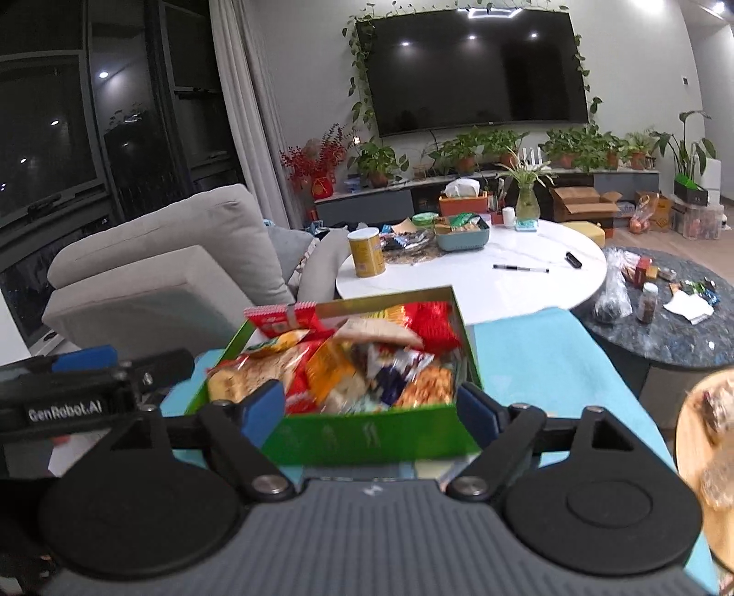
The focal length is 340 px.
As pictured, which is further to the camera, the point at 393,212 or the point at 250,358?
the point at 393,212

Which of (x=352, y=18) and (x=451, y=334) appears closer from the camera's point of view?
(x=451, y=334)

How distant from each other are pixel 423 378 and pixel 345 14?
8.513 ft

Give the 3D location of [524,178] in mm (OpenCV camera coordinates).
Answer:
(511, -422, 1000)

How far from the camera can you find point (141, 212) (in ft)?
4.34

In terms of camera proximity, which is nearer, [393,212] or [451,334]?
[451,334]

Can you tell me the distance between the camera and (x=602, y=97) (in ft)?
5.72

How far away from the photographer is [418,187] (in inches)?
86.68

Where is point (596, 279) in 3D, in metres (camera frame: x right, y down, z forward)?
(0.520, -0.057, 0.662)

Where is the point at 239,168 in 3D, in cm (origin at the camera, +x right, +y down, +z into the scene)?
(-91.3, -94.9, 211.6)

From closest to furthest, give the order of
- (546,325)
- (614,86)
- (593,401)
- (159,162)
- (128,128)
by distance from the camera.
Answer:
(593,401) → (546,325) → (128,128) → (159,162) → (614,86)

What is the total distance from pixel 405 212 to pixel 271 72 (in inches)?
58.80

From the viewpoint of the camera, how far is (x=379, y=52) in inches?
74.38

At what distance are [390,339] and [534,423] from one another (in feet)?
0.70

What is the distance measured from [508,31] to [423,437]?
8.577 feet

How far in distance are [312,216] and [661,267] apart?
2166 mm

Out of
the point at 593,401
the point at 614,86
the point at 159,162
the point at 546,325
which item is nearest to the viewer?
the point at 593,401

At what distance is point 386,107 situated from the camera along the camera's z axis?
2.09m

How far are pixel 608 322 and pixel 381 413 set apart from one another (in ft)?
2.16

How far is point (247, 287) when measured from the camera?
23.17 inches

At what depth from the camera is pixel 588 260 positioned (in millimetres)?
744

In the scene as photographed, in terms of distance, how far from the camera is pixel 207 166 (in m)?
1.85

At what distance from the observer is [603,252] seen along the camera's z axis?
820 millimetres
